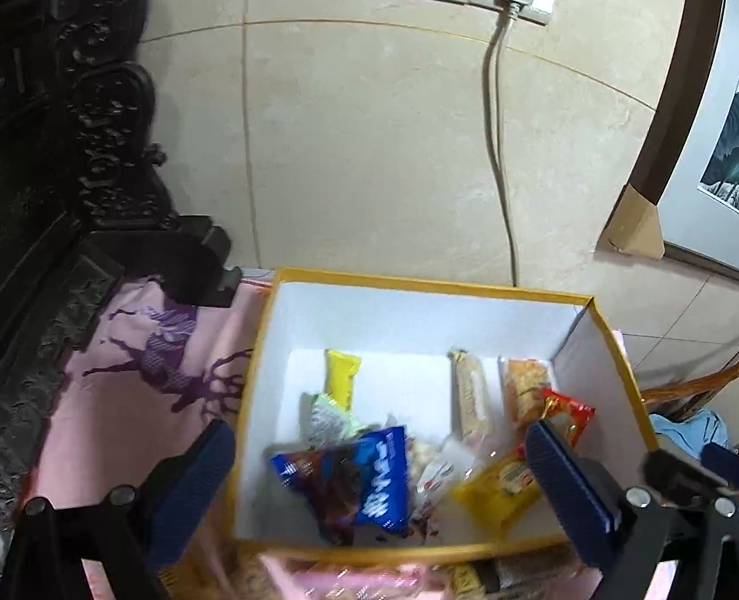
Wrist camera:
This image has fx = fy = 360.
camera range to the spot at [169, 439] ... 29.9 cm.
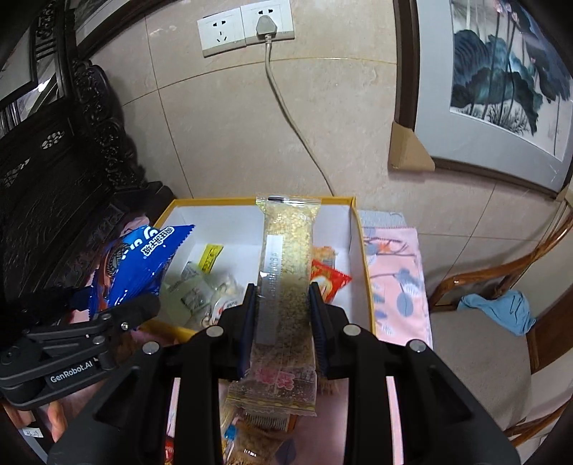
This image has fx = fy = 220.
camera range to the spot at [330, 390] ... 23.2 cm.
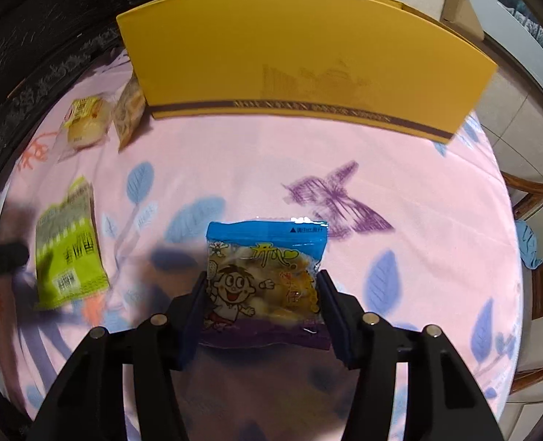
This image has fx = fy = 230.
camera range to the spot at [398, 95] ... 14.9 cm.
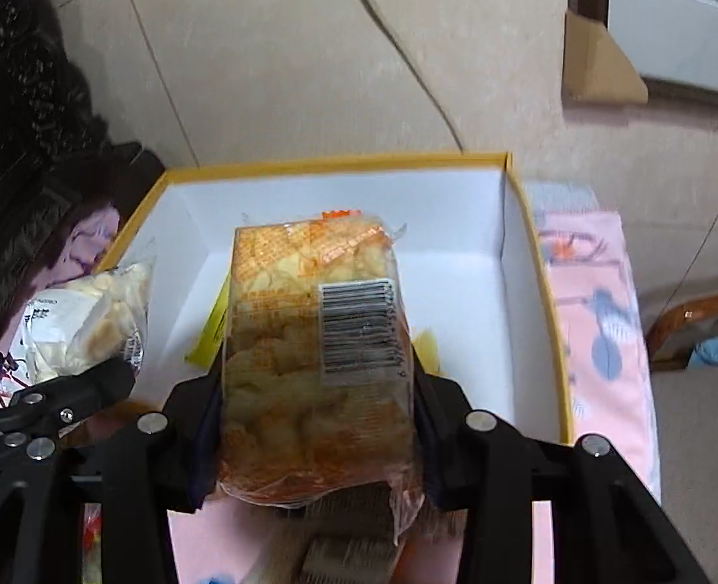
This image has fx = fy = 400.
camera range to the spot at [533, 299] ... 24.4 cm.
